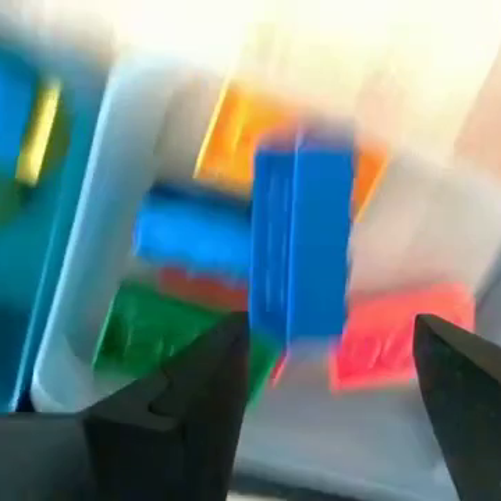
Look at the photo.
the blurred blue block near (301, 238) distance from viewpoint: 13 cm
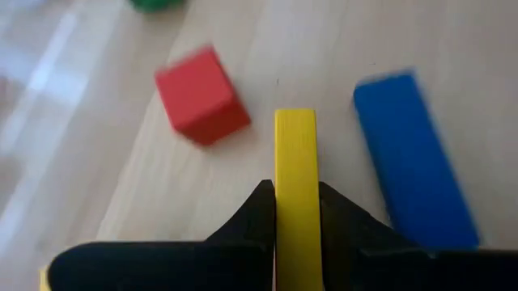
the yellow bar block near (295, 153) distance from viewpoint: 9 cm
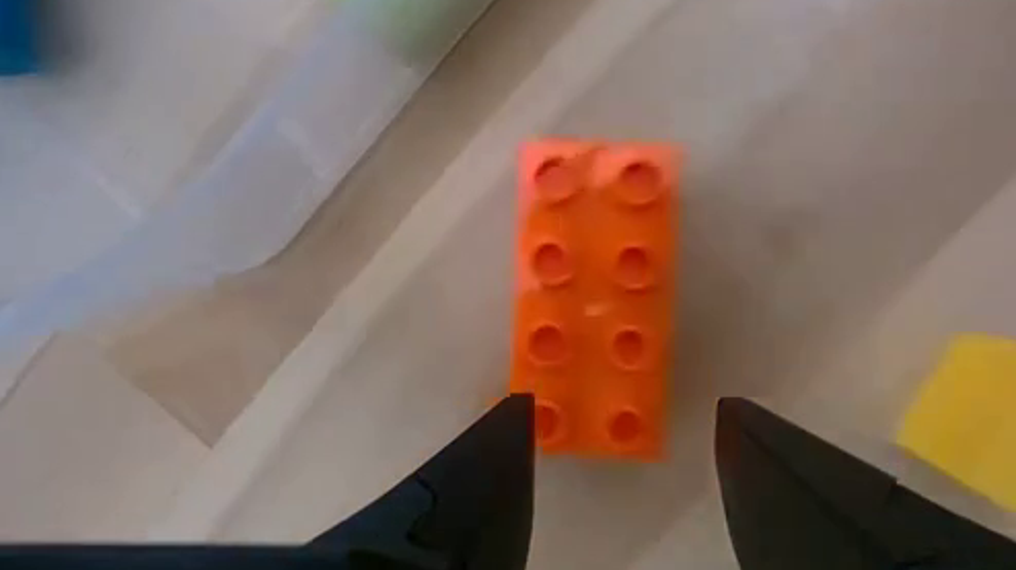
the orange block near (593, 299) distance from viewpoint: 13 cm
